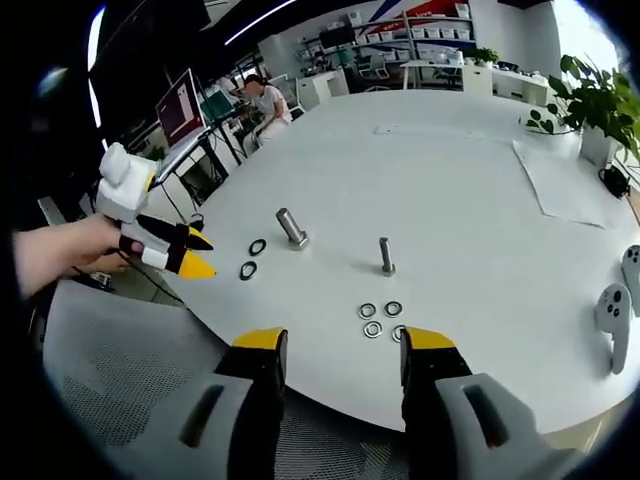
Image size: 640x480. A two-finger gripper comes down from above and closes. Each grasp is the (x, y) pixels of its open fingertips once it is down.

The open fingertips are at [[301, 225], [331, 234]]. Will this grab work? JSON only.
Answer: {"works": false, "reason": "misses"}

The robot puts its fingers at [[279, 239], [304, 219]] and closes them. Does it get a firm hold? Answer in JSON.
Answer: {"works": true}

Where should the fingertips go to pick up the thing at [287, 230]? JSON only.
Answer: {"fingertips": [[280, 236], [299, 218]]}

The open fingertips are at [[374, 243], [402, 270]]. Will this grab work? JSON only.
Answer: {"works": true}

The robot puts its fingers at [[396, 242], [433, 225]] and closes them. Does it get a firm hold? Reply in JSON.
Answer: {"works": false, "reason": "misses"}

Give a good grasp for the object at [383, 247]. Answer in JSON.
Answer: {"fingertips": [[368, 265], [403, 249]]}

